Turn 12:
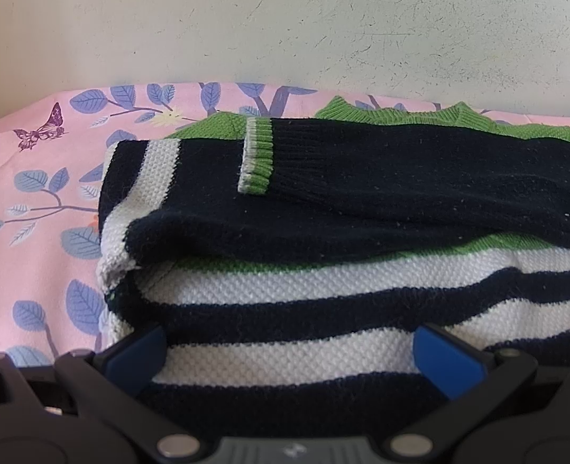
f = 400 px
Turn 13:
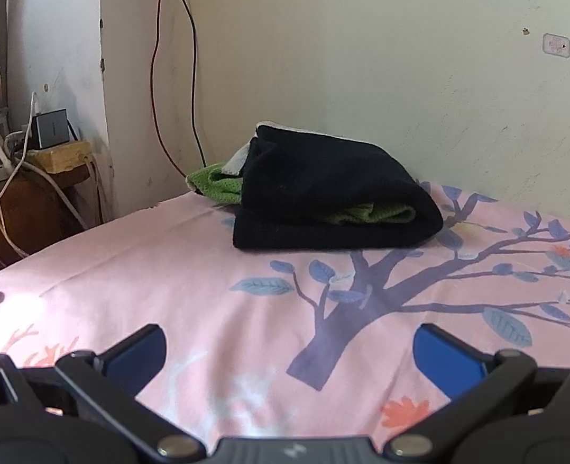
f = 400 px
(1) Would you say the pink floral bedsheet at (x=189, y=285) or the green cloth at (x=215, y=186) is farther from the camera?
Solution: the green cloth
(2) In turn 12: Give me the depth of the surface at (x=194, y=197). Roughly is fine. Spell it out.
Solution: two hundred eight millimetres
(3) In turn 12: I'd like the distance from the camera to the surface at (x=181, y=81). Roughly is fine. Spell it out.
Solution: three hundred forty-eight millimetres
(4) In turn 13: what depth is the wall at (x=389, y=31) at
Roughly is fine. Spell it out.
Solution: four hundred twenty-eight millimetres
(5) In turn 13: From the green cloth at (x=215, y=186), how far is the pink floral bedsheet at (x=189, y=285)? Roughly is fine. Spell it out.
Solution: one hundred fifty-three millimetres
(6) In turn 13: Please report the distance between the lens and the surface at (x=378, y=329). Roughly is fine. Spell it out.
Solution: two hundred thirty-four millimetres
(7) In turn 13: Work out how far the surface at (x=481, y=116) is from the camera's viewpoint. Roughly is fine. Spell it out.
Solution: four hundred eleven millimetres
